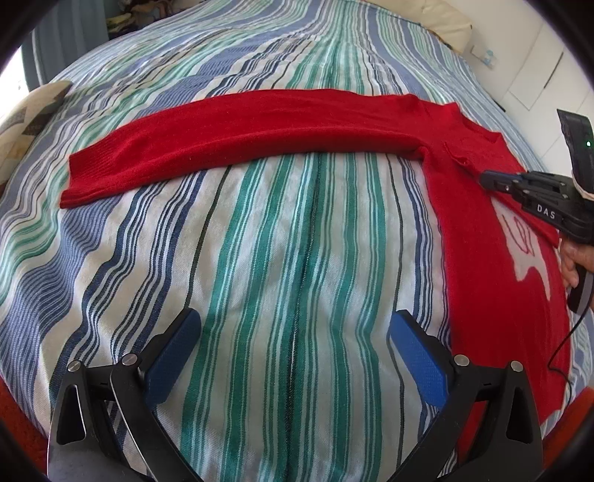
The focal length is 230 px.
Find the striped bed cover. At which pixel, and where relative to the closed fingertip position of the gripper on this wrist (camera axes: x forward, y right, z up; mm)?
(282, 260), offset (-9, -6, 27)

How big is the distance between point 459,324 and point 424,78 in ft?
1.83

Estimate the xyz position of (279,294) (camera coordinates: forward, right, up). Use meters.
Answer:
(0.114, -0.008, -0.025)

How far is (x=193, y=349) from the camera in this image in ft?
0.30

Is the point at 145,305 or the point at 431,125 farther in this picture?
the point at 431,125

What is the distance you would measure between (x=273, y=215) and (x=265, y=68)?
23.0 centimetres

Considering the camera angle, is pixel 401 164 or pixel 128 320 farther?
pixel 401 164

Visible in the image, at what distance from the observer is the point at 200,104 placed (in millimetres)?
156

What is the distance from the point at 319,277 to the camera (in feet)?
0.40

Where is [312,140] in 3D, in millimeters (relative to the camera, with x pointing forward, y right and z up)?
(151, 12, 75)

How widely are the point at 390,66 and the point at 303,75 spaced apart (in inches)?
10.96

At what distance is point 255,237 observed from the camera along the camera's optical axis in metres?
0.12

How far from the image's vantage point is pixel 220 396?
8.2 centimetres

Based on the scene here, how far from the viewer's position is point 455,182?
0.568 ft

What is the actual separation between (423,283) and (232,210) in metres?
0.13

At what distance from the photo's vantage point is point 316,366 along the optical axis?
0.316 ft

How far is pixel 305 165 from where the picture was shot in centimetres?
14.9

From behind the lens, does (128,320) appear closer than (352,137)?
Yes
